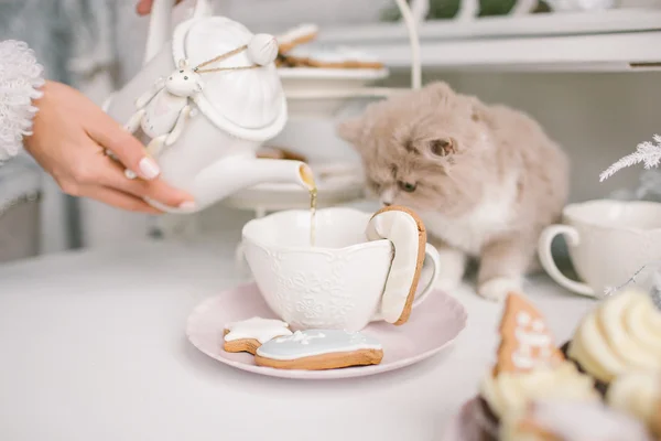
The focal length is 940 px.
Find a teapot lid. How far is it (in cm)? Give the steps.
Pixel: (233, 88)
Opposite edges: (192, 19), (273, 136)
Apparent size = √((273 − 192)² + (136 − 19)²) = 142 px
True size ≈ 8.8 cm
Distance from the camera = focal length × true size ÷ apparent size = 940 × 8.8 ÷ 142 = 58.3 cm
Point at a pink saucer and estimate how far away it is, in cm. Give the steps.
Pixel: (391, 336)
Opposite edges: (186, 330), (457, 334)
Apparent size = √((457 − 186)² + (334 − 330)²) = 271 px
True size ≈ 16.6 cm
Distance from the camera = focal length × true size ÷ apparent size = 940 × 16.6 ÷ 271 = 57.6 cm
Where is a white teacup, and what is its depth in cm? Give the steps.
Pixel: (324, 267)
Opposite edges: (245, 249), (430, 291)
Apparent size = √((430 − 245)² + (291 − 249)²) = 190 px
True size ≈ 11.1 cm
Distance from the camera = focal length × true size ÷ apparent size = 940 × 11.1 ÷ 190 = 54.9 cm
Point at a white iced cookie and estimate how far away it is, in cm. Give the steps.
Pixel: (320, 351)
Opposite edges: (256, 354), (381, 347)
Apparent size = √((381 − 256)² + (354 − 347)²) = 125 px
True size ≈ 6.8 cm
Distance from the camera = focal length × true size ÷ apparent size = 940 × 6.8 ÷ 125 = 51.1 cm
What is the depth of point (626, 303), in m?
0.410
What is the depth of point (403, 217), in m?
0.541
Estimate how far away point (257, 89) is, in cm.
58.4
